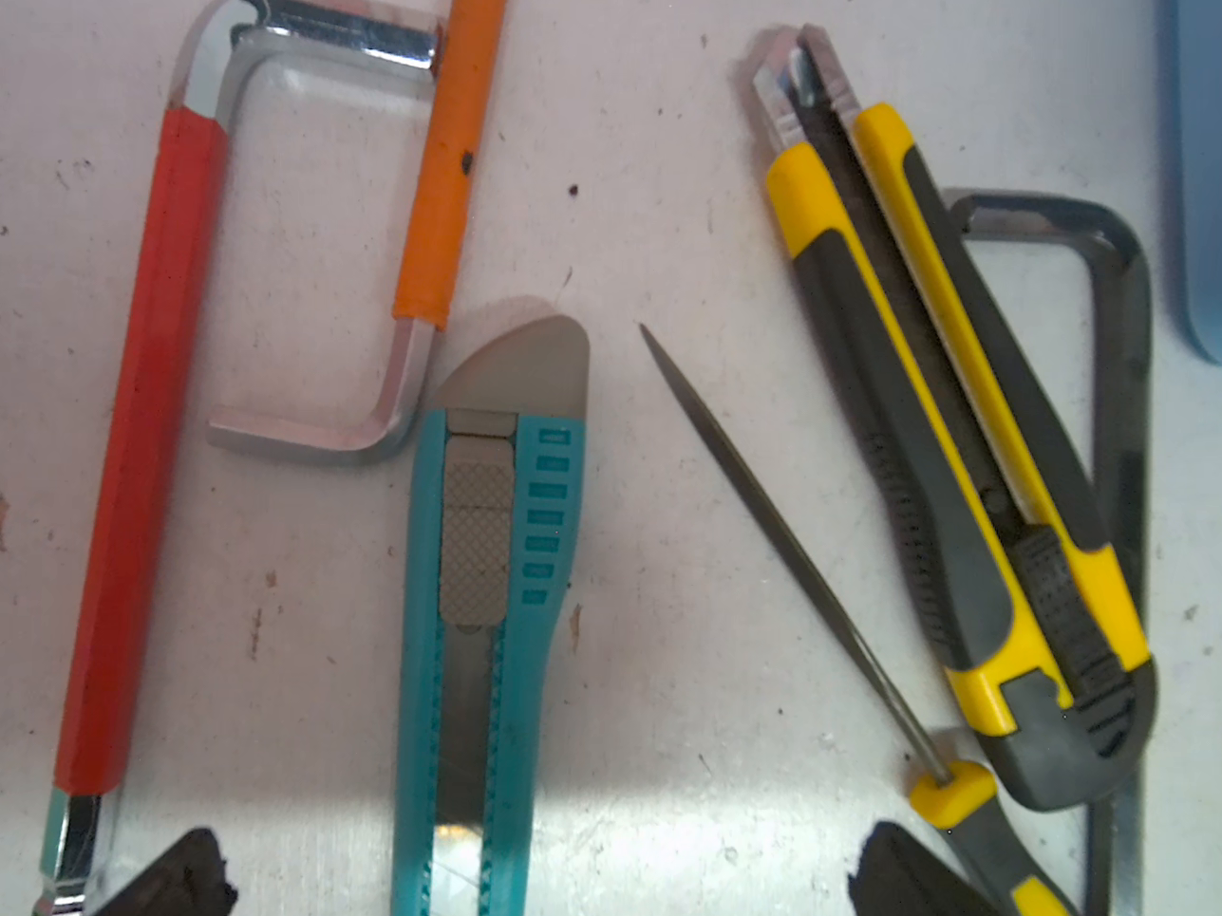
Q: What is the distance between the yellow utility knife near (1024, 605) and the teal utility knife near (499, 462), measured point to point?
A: Around 0.11 m, point to point.
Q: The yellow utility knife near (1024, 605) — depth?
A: I'd say 0.13 m.
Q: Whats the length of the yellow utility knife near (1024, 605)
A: About 0.16 m, I think.
